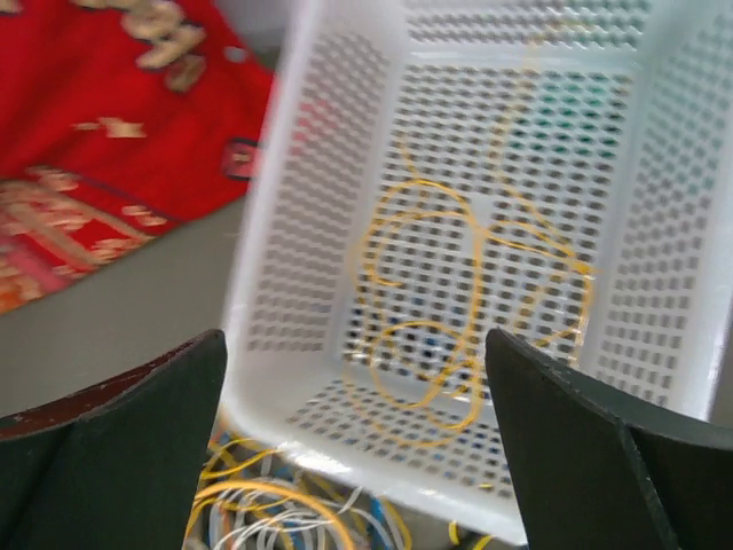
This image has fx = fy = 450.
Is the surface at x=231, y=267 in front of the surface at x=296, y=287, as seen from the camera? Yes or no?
No
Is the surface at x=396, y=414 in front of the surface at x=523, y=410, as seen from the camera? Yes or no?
No
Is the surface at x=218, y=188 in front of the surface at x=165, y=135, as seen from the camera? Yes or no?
No
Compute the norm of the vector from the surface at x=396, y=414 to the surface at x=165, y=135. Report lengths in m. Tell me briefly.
Looks like 0.274 m.
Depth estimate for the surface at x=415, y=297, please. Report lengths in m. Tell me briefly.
It's 0.358 m away.
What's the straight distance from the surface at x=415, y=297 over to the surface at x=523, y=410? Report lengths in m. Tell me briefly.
My estimate is 0.245 m.
